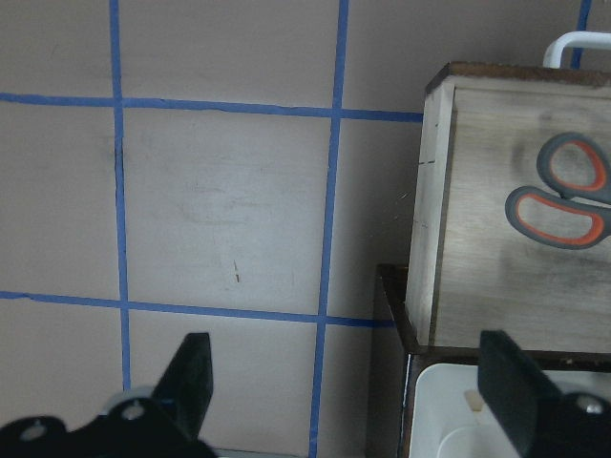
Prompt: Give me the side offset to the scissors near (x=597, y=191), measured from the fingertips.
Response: right 21.4cm

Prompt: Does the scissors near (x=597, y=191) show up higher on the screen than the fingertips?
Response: yes

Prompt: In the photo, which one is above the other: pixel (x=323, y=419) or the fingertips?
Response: the fingertips

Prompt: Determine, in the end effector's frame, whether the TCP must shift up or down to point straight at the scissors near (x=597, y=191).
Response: up

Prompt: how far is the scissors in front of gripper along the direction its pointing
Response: 21.7cm

